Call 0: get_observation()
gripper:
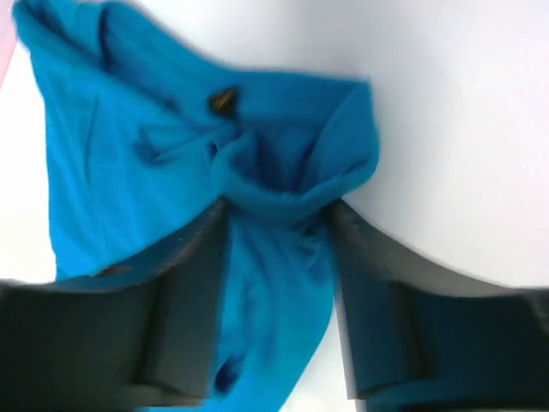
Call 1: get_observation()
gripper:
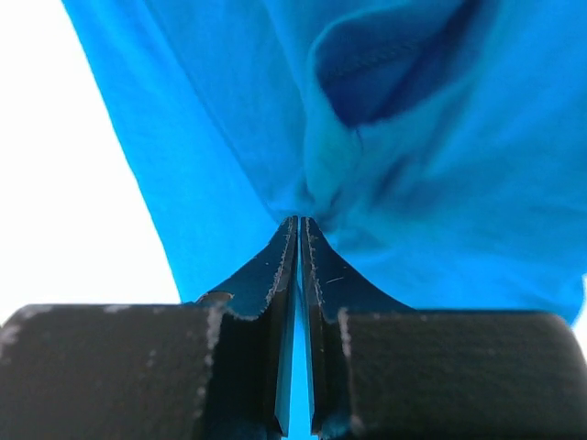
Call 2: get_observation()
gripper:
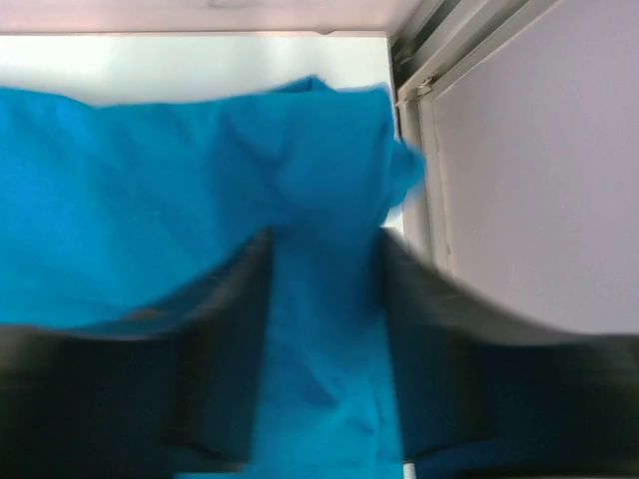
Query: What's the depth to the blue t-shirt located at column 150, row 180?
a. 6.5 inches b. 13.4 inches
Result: a
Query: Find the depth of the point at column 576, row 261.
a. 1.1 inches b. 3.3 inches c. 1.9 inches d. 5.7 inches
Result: d
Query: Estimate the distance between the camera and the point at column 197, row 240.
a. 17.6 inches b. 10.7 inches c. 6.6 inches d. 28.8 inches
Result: c
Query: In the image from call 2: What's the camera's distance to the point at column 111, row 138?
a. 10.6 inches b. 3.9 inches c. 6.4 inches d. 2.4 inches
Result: c
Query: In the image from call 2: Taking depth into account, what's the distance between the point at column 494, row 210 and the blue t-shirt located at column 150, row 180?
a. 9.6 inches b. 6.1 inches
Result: b
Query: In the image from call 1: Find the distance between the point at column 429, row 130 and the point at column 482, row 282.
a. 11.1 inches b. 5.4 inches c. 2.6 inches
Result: c
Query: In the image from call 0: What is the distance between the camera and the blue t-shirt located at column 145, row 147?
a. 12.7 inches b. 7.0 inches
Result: b
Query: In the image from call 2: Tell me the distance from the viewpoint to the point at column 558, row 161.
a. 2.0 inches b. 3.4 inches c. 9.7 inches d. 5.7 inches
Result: d
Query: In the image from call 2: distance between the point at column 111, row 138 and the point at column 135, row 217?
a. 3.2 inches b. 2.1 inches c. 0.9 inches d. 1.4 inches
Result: d
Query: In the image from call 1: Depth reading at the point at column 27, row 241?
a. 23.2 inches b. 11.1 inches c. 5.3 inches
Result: b
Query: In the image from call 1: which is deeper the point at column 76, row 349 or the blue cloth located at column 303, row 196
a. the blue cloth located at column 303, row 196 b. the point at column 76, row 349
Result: a
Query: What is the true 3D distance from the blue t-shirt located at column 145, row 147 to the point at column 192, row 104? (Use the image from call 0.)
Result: 1.5 inches
